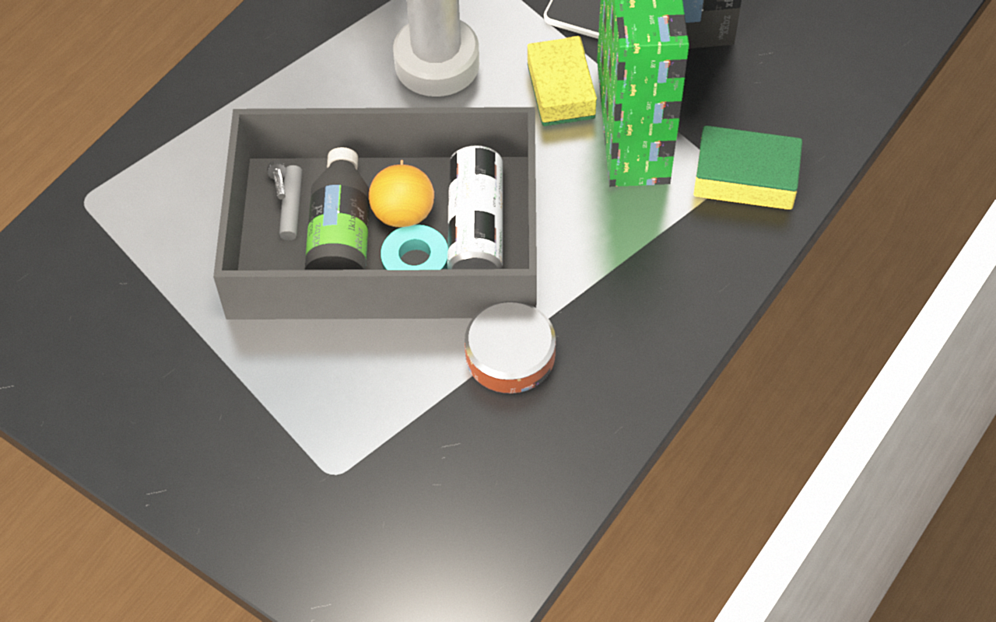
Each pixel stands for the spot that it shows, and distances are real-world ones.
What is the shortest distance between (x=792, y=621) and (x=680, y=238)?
0.67 meters

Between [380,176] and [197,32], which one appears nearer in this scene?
[380,176]

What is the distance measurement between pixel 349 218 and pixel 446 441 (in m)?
0.24

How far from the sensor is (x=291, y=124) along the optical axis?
1.60 m

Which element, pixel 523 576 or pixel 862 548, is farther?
pixel 523 576

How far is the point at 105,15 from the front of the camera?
2.67 metres

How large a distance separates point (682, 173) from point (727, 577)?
2.324 ft

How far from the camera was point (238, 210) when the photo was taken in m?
1.58

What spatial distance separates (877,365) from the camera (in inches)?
90.41

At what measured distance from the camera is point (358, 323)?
1544mm

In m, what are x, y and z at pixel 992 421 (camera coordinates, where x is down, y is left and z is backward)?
(0.155, -0.693, -2.245)

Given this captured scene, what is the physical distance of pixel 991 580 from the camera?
212.0cm

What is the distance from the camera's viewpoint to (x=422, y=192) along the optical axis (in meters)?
1.54

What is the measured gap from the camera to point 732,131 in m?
1.61

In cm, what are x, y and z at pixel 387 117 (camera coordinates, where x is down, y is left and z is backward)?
(-19.2, 11.0, -159.1)

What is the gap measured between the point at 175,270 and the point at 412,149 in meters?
0.27

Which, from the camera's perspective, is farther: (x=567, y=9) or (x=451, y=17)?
(x=567, y=9)
